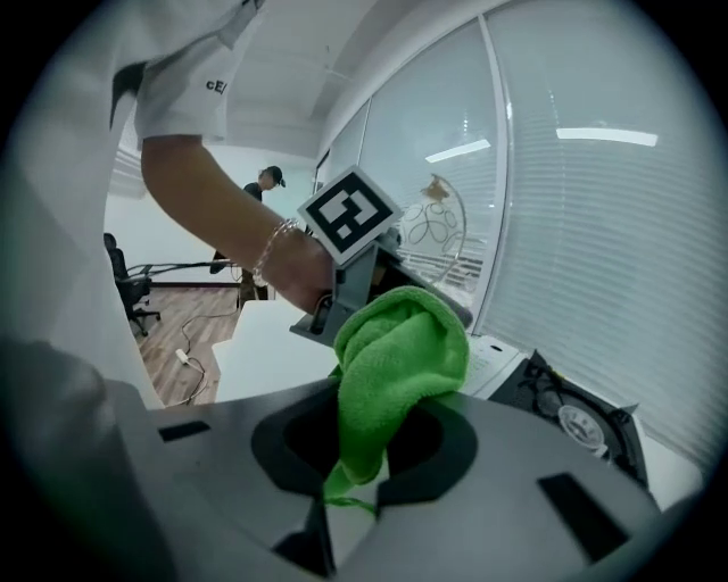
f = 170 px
**Question:** What's the depth of pixel [272, 307] in this frame, in mm?
**Answer:** roughly 461 millimeters

**Question:** What's the depth of pixel [319, 287] in this frame, in mm?
**Answer:** roughly 156 millimeters

**Question:** What's the depth of pixel [316, 141] in this frame, in mm?
**Answer:** roughly 2456 millimeters

**Question:** What's the depth of pixel [496, 273] in this frame, in mm?
**Answer:** roughly 438 millimeters

